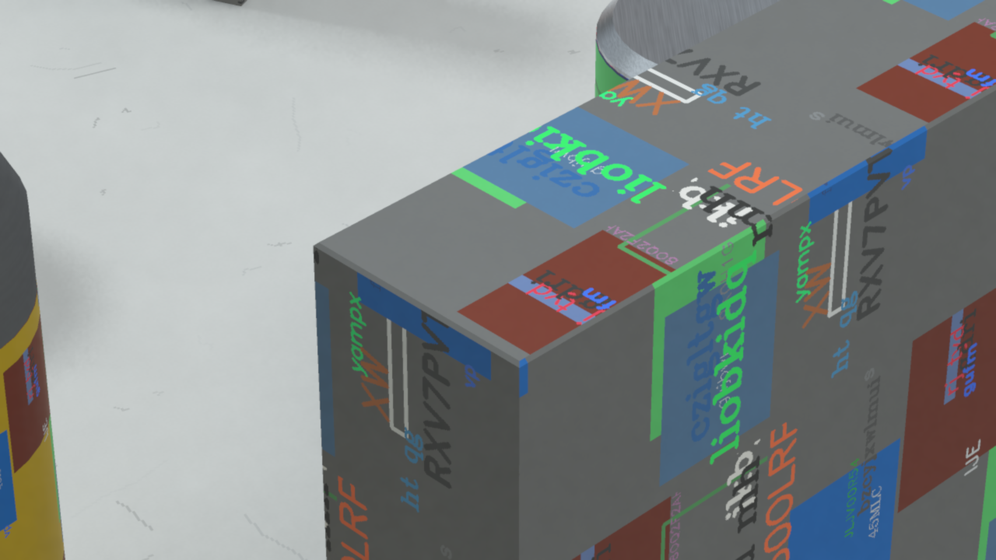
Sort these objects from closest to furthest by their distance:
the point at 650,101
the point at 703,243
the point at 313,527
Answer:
the point at 703,243 → the point at 650,101 → the point at 313,527

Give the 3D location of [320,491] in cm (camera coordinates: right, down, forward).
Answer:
(-4.6, 5.5, 82.9)

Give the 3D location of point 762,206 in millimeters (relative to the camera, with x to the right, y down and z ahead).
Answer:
(53, -15, 638)

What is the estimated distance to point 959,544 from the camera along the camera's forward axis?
2.464ft

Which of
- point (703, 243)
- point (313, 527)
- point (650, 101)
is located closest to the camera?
point (703, 243)

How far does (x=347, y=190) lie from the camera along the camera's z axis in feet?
3.112

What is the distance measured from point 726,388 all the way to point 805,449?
4.1 centimetres

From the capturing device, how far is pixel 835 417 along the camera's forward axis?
0.685 m

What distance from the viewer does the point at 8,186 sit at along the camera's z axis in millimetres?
662

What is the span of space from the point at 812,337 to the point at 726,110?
0.168 ft

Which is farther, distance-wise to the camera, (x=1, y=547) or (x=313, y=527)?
(x=313, y=527)

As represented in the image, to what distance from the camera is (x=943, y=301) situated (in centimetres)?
69.8

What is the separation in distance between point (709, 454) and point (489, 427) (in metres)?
0.064

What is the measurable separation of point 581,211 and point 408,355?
0.156ft

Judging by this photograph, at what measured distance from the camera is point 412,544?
0.646m

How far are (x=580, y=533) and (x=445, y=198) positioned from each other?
0.238 feet

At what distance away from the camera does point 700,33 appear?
78.2 cm

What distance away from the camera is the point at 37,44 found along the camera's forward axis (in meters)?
1.020

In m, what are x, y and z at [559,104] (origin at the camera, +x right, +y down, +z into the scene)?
(0.019, -0.055, 0.989)

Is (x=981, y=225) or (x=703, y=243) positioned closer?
(x=703, y=243)

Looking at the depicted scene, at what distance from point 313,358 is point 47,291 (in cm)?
8.4

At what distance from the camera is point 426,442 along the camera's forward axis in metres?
0.628
